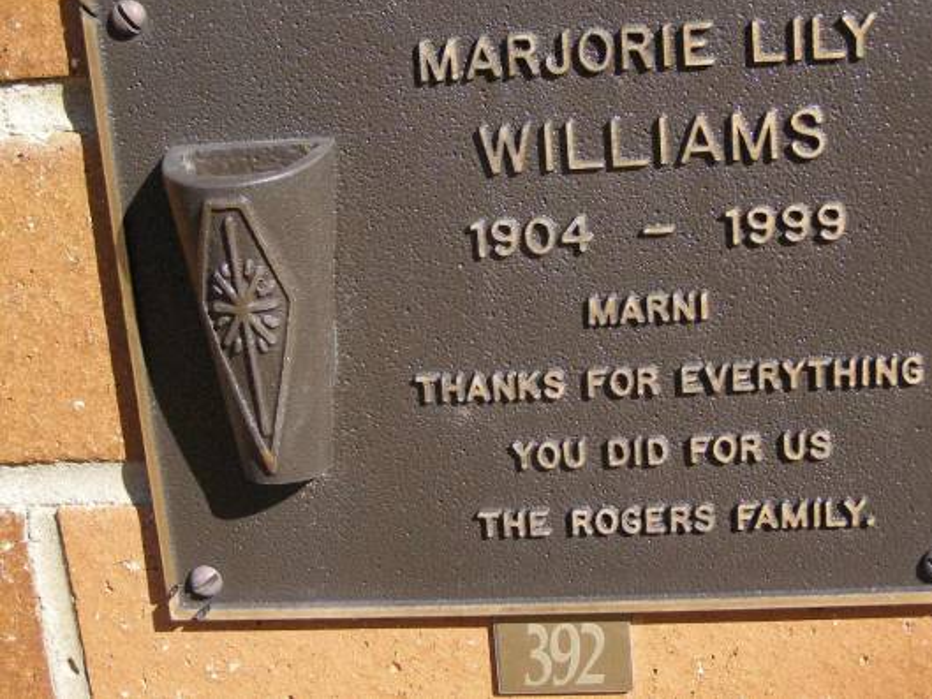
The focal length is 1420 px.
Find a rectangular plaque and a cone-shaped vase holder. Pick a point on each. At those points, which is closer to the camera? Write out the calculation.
Rectangular plaque: pixel (562, 655), depth ≈ 33.2 cm
Cone-shaped vase holder: pixel (265, 293), depth ≈ 29.5 cm
Comparison: 29.5 < 33.2
Closer to the camera: cone-shaped vase holder
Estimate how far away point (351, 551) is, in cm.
32.4
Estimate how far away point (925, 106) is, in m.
0.295
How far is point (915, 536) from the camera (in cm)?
31.3
